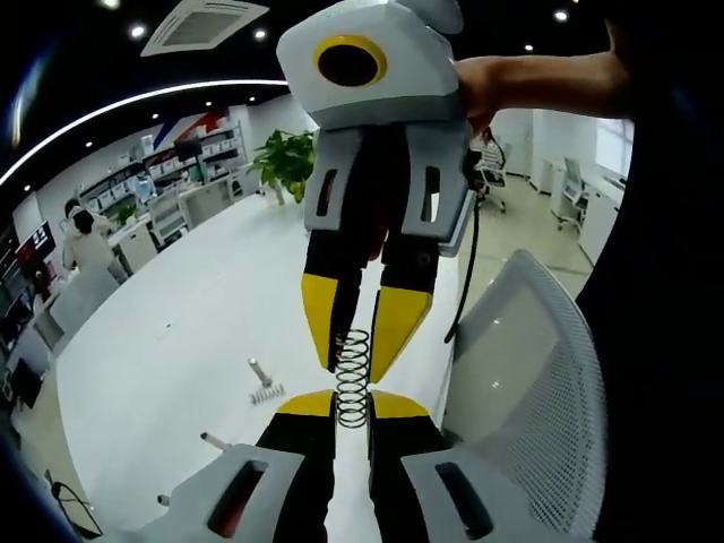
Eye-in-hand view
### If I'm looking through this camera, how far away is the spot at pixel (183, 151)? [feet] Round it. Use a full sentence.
Looking through the camera, the spot at pixel (183, 151) is about 9 feet away.

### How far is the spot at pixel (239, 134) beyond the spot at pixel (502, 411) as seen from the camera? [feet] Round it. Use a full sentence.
With the spot at pixel (502, 411) set to zero depth, the spot at pixel (239, 134) sits at 16 feet.

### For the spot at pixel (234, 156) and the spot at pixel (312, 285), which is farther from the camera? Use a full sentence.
Between the spot at pixel (234, 156) and the spot at pixel (312, 285), the greater distance from the camera belongs to the spot at pixel (234, 156).

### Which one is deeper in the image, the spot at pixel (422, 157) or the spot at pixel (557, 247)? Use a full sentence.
Depth comparison of the spot at pixel (557, 247) and the spot at pixel (422, 157): the farther is the spot at pixel (557, 247).

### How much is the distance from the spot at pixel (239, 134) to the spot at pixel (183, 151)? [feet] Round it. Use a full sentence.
The spot at pixel (239, 134) and the spot at pixel (183, 151) are 10 feet apart.

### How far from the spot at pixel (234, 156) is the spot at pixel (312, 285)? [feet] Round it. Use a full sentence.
The spot at pixel (312, 285) and the spot at pixel (234, 156) sit about 23 feet from each other.

